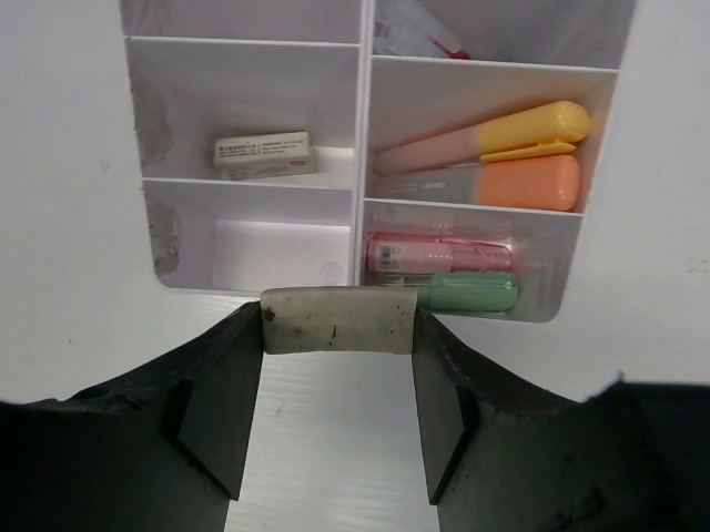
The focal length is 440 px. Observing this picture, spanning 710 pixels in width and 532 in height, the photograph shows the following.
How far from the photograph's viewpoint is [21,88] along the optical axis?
0.946 ft

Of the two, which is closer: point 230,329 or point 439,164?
point 230,329

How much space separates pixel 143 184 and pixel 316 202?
0.250 feet

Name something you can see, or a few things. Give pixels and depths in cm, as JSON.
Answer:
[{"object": "grey block", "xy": [333, 317], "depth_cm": 14.4}, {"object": "eraser", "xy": [263, 153], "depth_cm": 24.5}]

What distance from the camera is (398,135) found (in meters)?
0.227

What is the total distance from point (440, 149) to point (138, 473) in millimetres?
193

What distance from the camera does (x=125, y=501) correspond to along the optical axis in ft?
0.211

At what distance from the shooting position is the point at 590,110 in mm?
171

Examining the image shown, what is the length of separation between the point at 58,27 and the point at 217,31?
148 millimetres

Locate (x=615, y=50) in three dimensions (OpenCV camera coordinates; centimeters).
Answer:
(9.8, -8.3, 16.2)

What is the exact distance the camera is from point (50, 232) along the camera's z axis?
0.917 ft

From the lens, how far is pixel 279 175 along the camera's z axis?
0.889 feet

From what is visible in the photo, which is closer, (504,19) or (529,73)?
(529,73)

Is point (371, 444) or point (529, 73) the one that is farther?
point (371, 444)

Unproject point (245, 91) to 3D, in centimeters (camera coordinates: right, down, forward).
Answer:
(-5.1, -8.4, 20.4)

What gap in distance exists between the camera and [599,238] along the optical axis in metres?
0.266

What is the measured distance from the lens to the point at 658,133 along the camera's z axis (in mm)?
270

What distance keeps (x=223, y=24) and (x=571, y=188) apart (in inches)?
7.41
